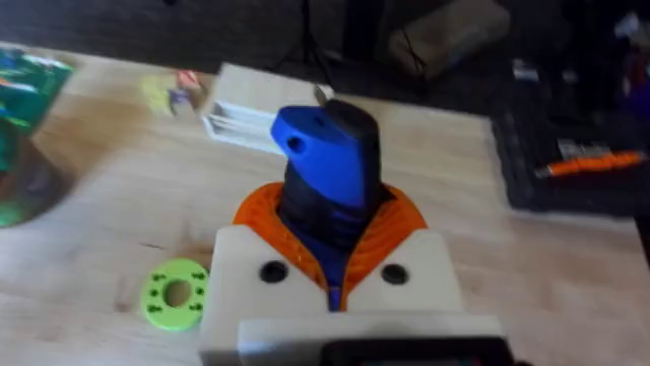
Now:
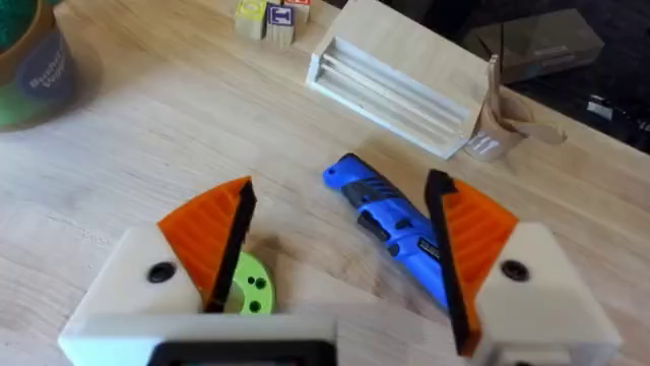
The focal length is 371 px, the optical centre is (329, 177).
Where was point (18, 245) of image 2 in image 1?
[45, 289]
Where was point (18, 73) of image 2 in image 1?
[20, 186]
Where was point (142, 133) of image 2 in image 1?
[107, 201]
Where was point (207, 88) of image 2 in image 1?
[144, 160]
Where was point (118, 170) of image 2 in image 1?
[96, 228]
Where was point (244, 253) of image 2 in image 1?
[184, 256]
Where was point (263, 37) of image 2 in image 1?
[175, 114]
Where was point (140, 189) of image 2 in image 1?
[113, 236]
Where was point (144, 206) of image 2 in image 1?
[118, 246]
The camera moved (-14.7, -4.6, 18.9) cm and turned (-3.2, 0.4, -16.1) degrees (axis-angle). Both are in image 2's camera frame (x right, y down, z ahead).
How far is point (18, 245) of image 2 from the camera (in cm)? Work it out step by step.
Match in image 1: (45, 289)
Lens distortion: small
Corrected for the turn = (45, 289) rotated by (3.2, -0.4, 16.1) degrees = (26, 185)
Parallax in y = 185 - 245 = -60 px
Pixels from centre = 185 - 177 = 8 px
Depth = (focal length * move down - pixels from centre * move ahead) / parallax = (371 * (-4.6) - 8 * 18.9) / (-60) = (-1706.6 - 151.2) / (-60) = -1857.8 / (-60) = 31.0 cm
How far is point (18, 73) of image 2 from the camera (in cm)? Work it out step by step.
Match in image 1: (20, 186)
Lens distortion: small
Corrected for the turn = (20, 186) rotated by (3.2, -0.4, 16.1) degrees = (26, 78)
Parallax in x = 26 - 18 = 8 px, too small to triangulate
Depth: about 29.0 cm
